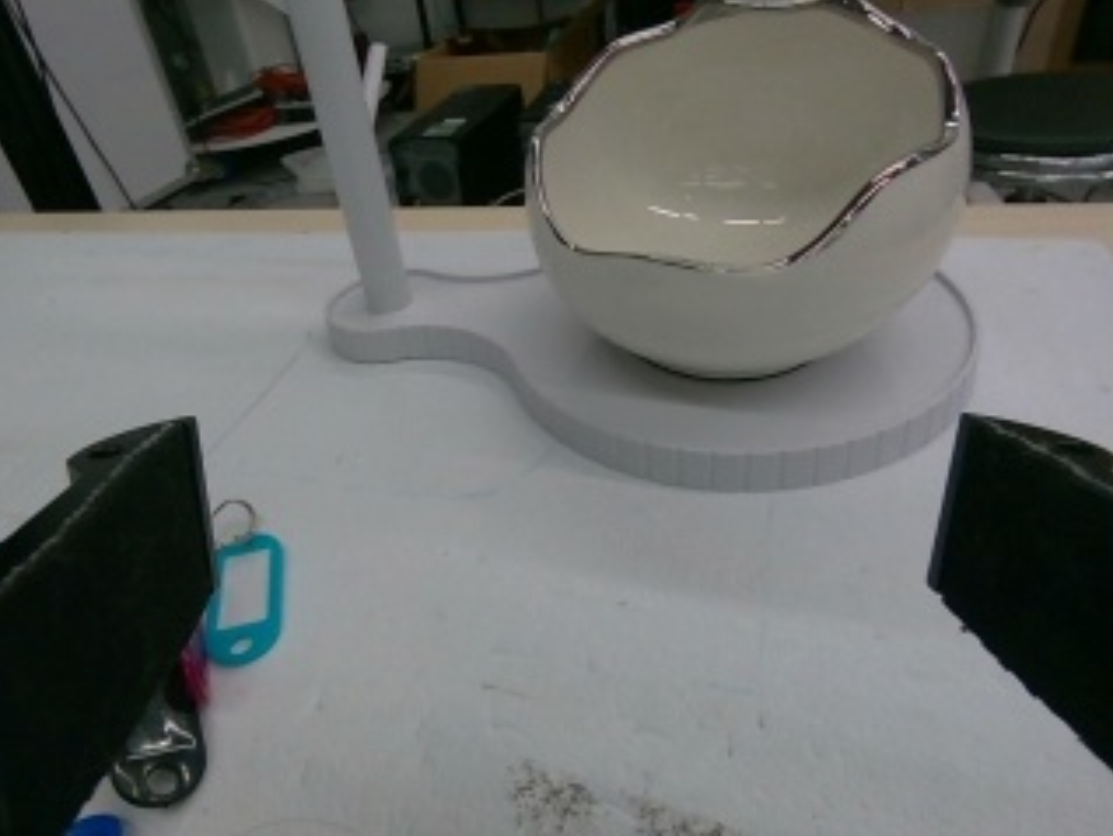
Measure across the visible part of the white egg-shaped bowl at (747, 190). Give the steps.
Physical span ≈ 12.4 cm
Edges: (526, 187), (964, 187)
Span in the image = 964 - 526 = 438 px
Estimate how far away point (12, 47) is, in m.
1.140
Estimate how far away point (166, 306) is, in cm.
40.4
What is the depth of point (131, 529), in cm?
7.5
